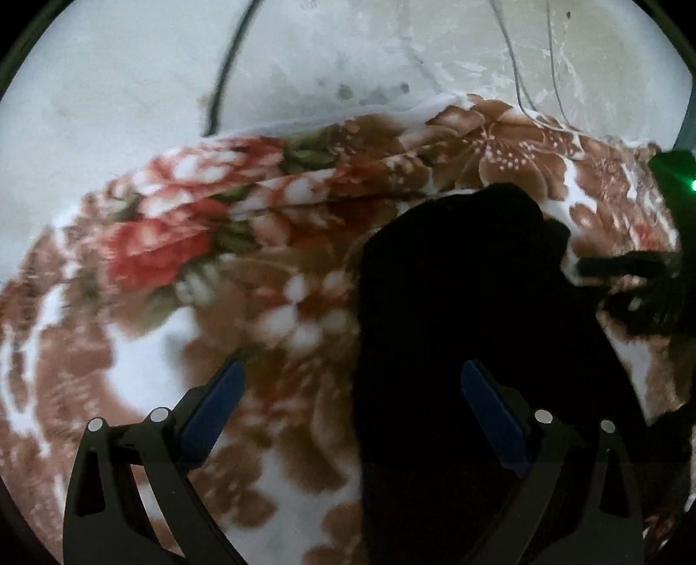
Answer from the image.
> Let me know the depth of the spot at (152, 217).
It's about 17.5 centimetres away.
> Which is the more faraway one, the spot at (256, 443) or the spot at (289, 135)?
The spot at (289, 135) is more distant.
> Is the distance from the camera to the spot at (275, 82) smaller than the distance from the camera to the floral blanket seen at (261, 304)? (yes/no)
no
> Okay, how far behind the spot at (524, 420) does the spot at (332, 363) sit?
9.2 centimetres more distance.
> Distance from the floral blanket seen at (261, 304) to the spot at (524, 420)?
The distance is about 15.2 centimetres.
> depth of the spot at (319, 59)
About 18.3 centimetres from the camera.
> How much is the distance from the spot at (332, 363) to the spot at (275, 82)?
Approximately 25.2 centimetres.
